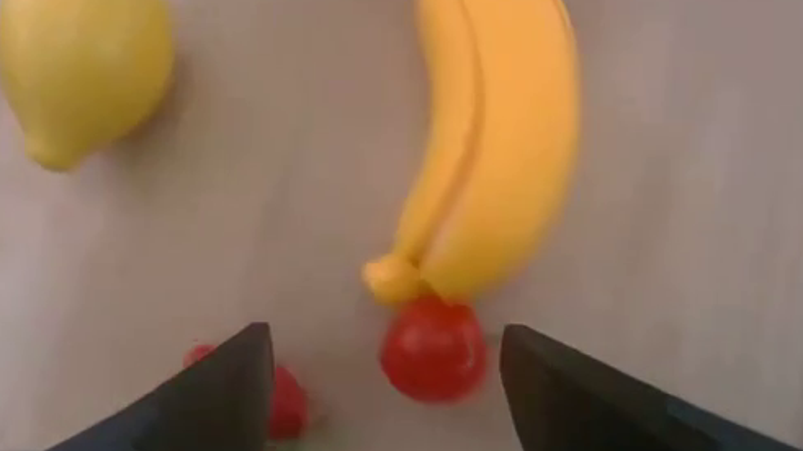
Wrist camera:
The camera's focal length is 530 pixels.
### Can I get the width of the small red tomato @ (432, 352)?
Around 0.024 m.

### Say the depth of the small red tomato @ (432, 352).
Around 0.123 m.

